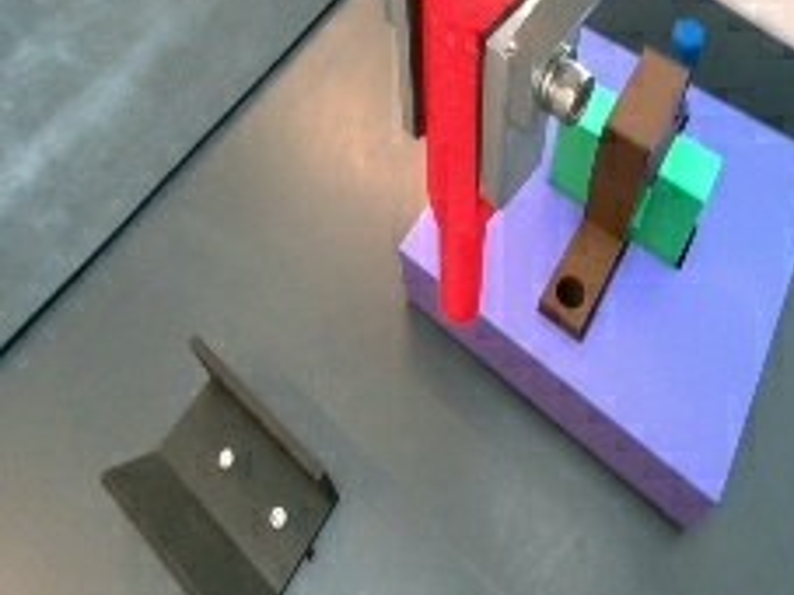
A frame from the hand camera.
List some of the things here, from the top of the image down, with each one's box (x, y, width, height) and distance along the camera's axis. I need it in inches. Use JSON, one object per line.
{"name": "brown bracket", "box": [539, 49, 150, 291], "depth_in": 12.6}
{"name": "green block", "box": [549, 88, 172, 178], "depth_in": 13.8}

